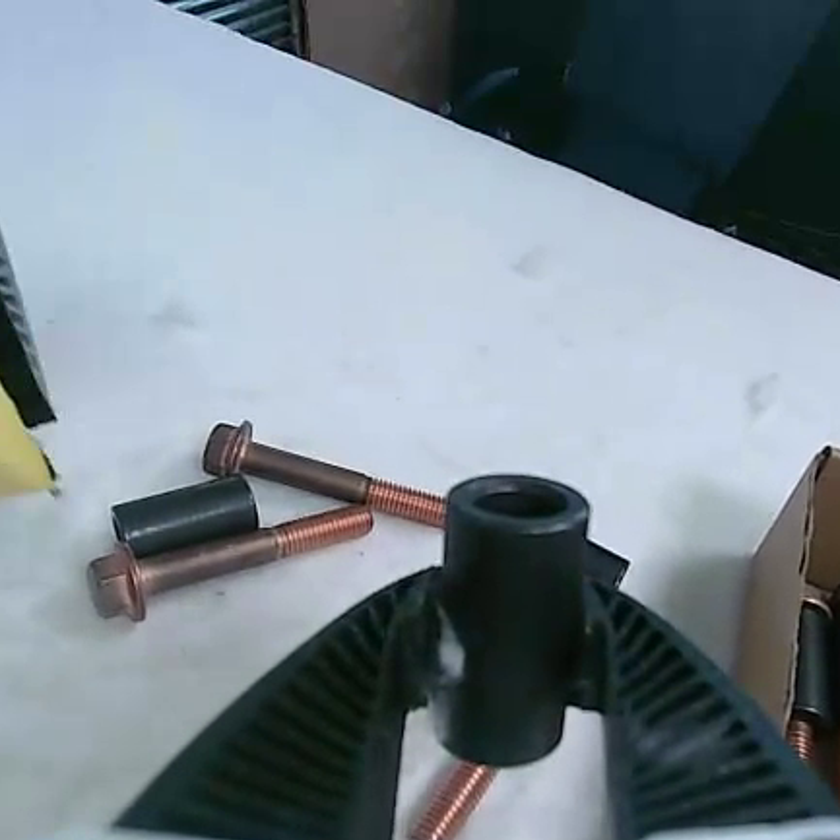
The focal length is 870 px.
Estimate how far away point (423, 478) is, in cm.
27.5
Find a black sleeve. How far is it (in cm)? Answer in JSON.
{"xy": [516, 563], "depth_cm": 11.6}
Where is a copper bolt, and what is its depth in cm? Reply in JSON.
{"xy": [452, 807], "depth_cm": 20.1}
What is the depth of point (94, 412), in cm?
26.2
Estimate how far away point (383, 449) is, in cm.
27.9
